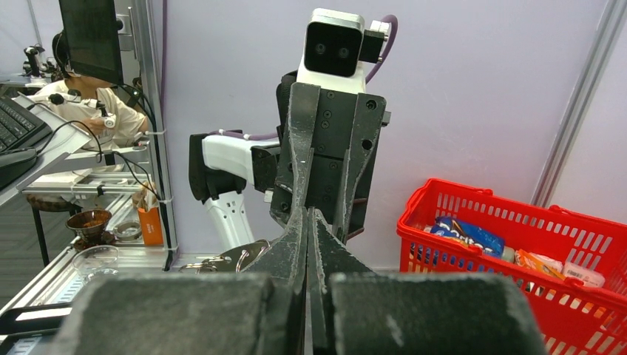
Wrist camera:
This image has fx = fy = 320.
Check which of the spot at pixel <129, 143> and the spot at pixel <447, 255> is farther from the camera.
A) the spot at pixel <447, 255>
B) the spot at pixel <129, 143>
B
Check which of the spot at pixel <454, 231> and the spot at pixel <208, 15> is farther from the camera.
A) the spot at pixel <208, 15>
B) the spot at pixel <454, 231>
B
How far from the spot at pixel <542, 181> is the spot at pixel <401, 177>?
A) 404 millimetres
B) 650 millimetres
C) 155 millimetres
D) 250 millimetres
A
